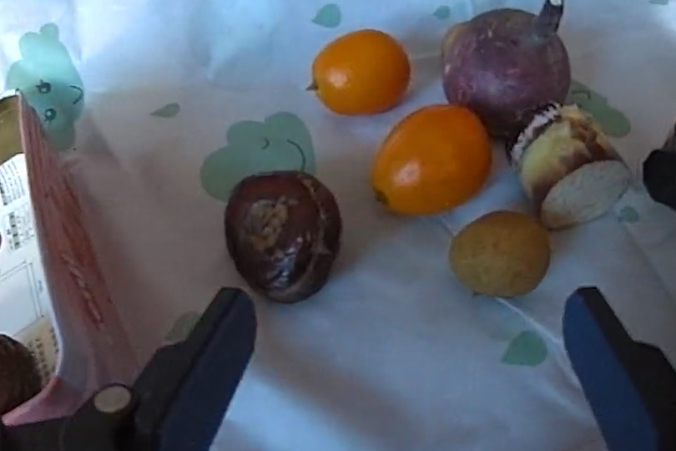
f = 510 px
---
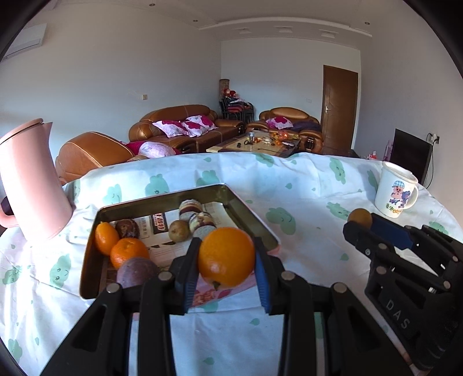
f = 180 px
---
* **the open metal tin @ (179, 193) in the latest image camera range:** 25.2 cm
